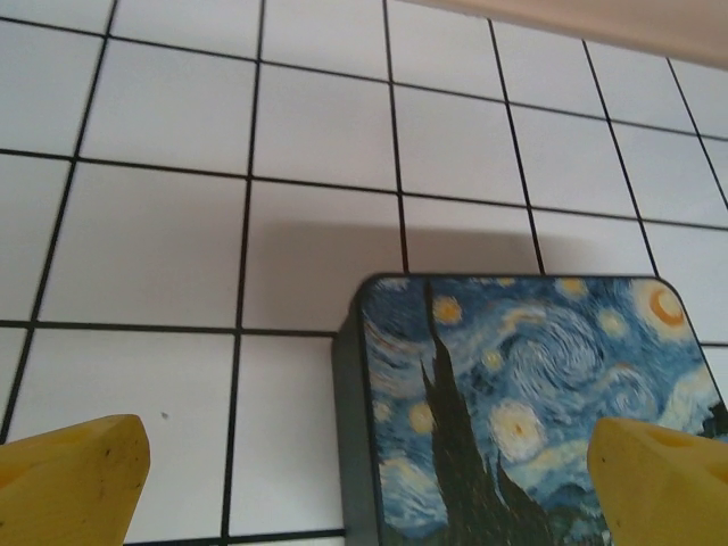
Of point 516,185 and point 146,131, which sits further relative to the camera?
point 516,185

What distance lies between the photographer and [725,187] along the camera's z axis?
393 mm

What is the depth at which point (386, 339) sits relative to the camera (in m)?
0.180

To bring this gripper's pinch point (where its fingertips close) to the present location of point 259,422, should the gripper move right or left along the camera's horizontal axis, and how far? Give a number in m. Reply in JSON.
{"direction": "left", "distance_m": 0.053}

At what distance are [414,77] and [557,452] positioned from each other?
0.286 metres

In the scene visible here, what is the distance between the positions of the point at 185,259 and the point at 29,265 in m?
0.077

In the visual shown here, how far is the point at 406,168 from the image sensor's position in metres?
0.314

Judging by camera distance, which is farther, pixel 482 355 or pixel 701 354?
pixel 701 354

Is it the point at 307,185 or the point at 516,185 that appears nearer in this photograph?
the point at 307,185

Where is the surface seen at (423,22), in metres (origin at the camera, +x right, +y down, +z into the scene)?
(0.053, -0.215, 0.379)

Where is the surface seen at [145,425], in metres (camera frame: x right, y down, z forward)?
(-0.104, 0.072, 0.215)

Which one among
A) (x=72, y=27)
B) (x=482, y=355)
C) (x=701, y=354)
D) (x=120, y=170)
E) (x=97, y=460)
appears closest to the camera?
(x=97, y=460)

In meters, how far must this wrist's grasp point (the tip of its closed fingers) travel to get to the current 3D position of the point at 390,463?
0.076

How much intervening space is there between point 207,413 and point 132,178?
144 millimetres

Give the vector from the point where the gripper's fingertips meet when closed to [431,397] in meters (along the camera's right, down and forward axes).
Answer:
(0.026, 0.013, 0.081)

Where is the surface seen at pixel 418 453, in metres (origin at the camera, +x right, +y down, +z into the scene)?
(0.021, 0.065, 0.164)

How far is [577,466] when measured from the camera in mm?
177

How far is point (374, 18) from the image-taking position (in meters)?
0.366

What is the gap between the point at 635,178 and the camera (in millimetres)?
369

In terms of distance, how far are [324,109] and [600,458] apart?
283mm

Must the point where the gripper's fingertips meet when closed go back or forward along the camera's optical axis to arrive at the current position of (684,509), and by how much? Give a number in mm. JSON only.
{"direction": "back", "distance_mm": 25}

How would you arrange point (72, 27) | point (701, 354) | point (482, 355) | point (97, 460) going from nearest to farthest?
point (97, 460) → point (482, 355) → point (701, 354) → point (72, 27)

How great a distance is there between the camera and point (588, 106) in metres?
0.390

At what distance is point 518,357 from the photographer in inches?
7.49

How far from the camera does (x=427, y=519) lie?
156mm

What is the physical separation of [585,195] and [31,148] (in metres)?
0.374

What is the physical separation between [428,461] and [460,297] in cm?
6.9
